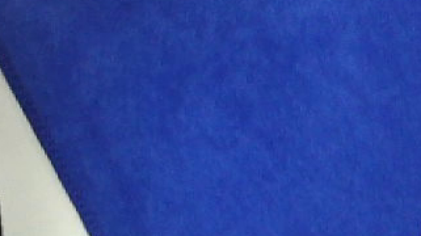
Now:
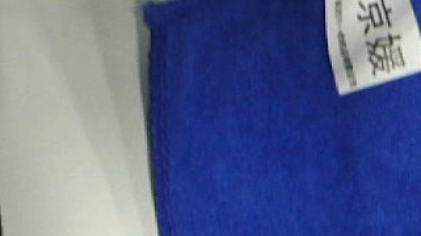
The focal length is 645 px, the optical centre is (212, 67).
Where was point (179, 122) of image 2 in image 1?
out of view
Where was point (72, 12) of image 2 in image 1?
out of view
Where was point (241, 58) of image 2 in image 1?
out of view
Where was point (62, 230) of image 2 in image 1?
out of view
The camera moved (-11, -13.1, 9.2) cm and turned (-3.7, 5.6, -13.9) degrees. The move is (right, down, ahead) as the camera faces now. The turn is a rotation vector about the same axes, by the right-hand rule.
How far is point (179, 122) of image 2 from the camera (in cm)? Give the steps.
In image 1: out of view, so can't triangulate
Estimated depth ≈ 17.6 cm
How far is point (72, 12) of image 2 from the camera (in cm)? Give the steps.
In image 1: out of view, so can't triangulate
Estimated depth ≈ 16.6 cm
